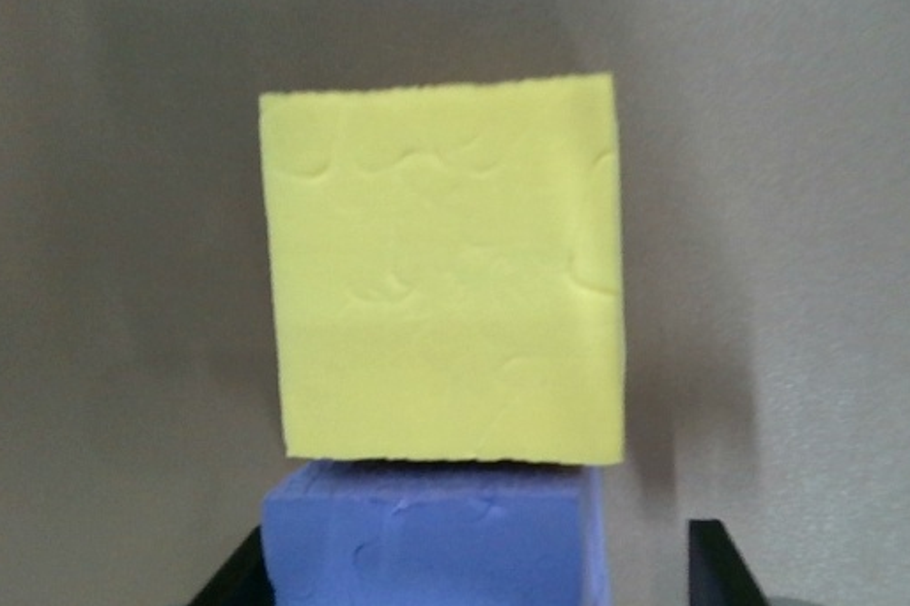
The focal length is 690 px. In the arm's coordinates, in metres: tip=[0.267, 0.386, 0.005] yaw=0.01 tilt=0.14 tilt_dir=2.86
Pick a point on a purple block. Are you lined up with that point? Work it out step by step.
Purple block: pixel (431, 582)
Where the gripper would land: (491, 532)
Error right in the picture ≈ -0.002 m
Error up in the picture ≈ 0.013 m, ignoring height (the point only appears below the landing spot because of the viewpoint)
Picture right, in the arm's axes = (cos(yaw), sin(yaw)) = (cos(0.01), sin(0.01)) = (1.000, 0.010)
Picture up, in the arm's axes = (-sin(yaw), cos(yaw)) = (-0.010, 1.000)
Move = error right · picture right + error up · picture up = -0.002 · (1.000, 0.010) + 0.013 · (-0.010, 1.000) = (-0.002, 0.013) m
Target = tip + move = (0.267, 0.386) + (-0.002, 0.013) = (0.265, 0.399) m
Distance to move = √((-0.002)² + 0.013²) = 0.013 m
Lined up (within 0.02 m)? 0.013 < 0.02, so yes
